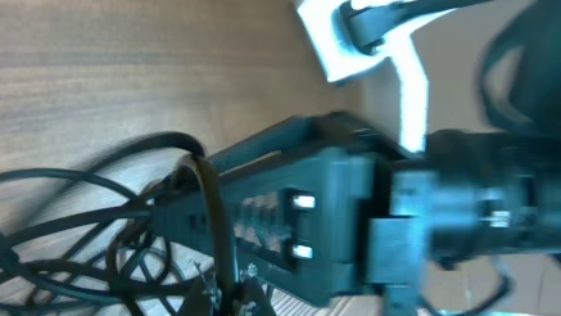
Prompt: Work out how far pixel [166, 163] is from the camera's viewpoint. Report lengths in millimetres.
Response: Roughly 423 millimetres

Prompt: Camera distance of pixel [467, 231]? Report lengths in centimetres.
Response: Roughly 18.4 centimetres

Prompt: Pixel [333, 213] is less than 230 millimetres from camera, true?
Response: Yes

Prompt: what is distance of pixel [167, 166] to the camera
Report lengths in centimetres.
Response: Roughly 42.4 centimetres

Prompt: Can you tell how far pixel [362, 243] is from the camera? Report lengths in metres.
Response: Roughly 0.169 metres

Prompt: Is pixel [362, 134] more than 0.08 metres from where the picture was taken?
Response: Yes

